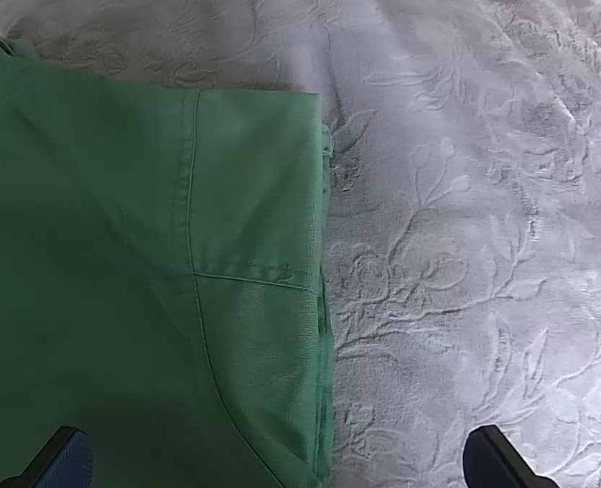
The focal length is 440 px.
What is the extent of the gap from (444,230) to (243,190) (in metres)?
0.123

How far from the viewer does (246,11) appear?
0.319m

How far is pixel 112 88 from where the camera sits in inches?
10.74

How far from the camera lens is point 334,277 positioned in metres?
0.269

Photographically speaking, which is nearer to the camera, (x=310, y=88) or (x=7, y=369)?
(x=7, y=369)

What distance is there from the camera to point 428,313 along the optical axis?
251 millimetres

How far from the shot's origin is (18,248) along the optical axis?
236mm

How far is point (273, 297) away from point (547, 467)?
202 mm

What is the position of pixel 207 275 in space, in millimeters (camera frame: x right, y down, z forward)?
(-49, 16, 228)

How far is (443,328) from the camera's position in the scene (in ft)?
0.812

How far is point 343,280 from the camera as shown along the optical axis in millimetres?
268

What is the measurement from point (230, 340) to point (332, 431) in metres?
0.076

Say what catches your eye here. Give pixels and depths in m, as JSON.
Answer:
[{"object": "green garment", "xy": [116, 304], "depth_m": 0.225}, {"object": "pale embossed cover", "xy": [538, 245], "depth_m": 0.262}]

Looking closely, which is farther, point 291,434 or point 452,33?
point 452,33

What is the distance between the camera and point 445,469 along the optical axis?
0.744 feet

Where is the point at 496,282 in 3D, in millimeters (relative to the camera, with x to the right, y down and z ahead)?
(120, 21, 254)

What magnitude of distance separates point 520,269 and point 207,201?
0.194 metres
